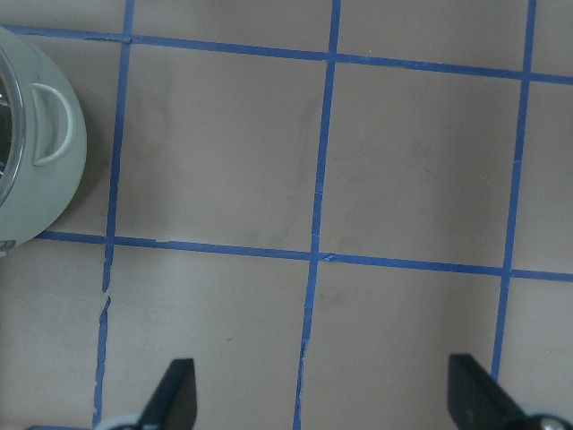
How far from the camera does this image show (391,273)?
1.669ft

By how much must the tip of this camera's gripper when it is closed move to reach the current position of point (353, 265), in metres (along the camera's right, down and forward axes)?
(0.068, 0.002, 0.347)

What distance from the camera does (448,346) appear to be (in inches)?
20.29

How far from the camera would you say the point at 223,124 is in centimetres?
49.5

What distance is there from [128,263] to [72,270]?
67mm

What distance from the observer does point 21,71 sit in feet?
1.206

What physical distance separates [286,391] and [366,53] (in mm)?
422

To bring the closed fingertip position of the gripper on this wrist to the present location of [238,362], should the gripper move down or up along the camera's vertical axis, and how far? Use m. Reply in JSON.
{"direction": "down", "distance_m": 0.121}

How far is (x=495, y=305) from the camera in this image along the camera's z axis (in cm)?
51.4

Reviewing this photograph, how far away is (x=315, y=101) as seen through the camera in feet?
1.625

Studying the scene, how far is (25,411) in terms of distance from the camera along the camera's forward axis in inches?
20.02

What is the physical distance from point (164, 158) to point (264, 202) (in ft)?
0.429

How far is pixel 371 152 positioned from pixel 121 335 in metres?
0.376

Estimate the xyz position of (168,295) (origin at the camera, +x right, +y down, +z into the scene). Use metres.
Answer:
(-0.144, 0.096, 0.505)

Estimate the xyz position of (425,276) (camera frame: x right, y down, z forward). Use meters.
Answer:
(0.169, 0.073, 0.510)

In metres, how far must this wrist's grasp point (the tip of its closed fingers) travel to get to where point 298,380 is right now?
0.381

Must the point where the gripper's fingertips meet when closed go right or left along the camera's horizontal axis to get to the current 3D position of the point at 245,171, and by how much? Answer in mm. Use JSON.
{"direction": "left", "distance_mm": 62}

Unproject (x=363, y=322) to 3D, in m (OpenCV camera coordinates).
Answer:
(0.093, 0.130, 0.511)

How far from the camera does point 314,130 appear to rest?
1.631ft

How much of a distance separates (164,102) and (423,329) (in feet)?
1.368

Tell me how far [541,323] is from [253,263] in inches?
14.40

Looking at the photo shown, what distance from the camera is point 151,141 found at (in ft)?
1.621
